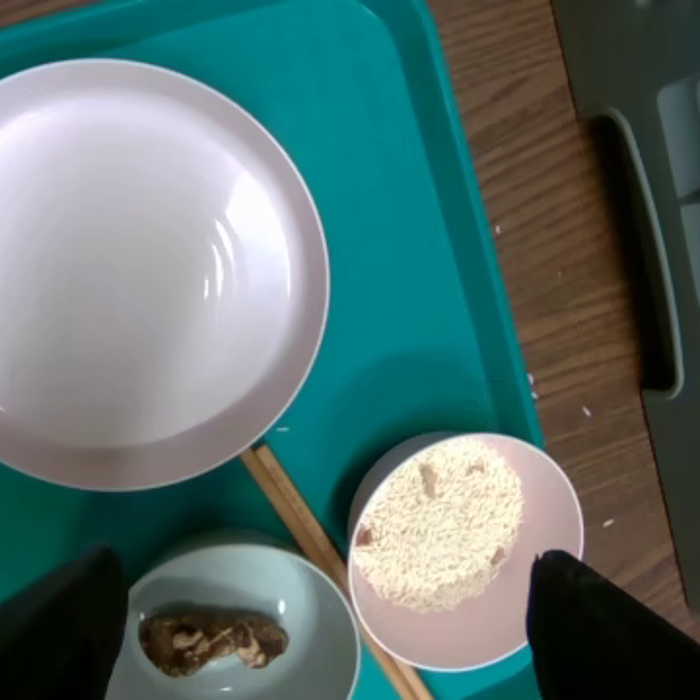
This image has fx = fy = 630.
To come in line with the gripper, the pink bowl near (455, 640) has to travel across the image to the left.
Seen from the camera, the offset of the teal tray near (331, 67) from the pink bowl near (455, 640) is 2.5 inches to the left, 11.1 inches up and 1.0 inches back.
